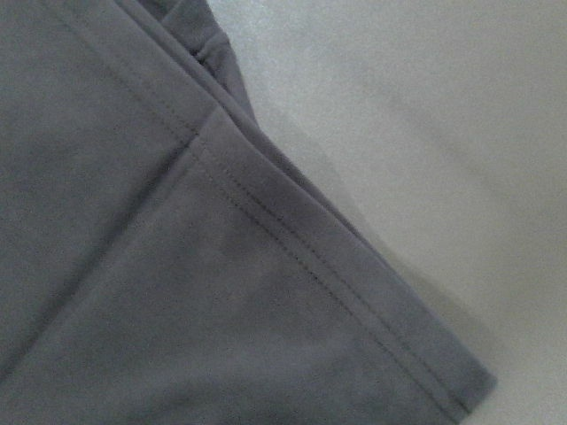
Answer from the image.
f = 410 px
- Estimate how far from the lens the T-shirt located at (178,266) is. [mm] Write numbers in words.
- one hundred fifty-six millimetres
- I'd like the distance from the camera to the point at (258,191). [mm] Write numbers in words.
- one hundred fifty-four millimetres
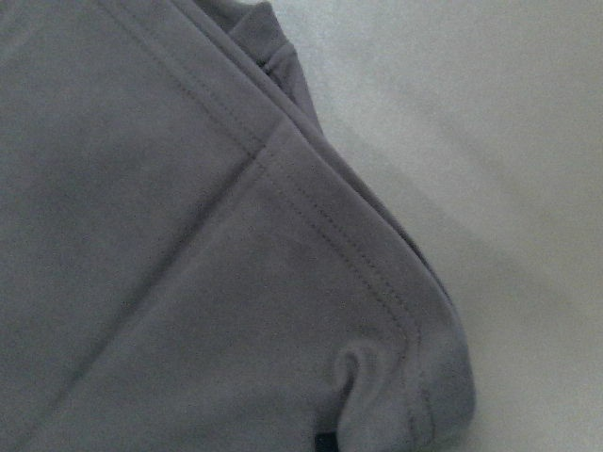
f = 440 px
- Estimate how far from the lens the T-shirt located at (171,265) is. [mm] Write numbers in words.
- one hundred seventy-one millimetres
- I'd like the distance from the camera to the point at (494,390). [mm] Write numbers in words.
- one hundred fifty-seven millimetres
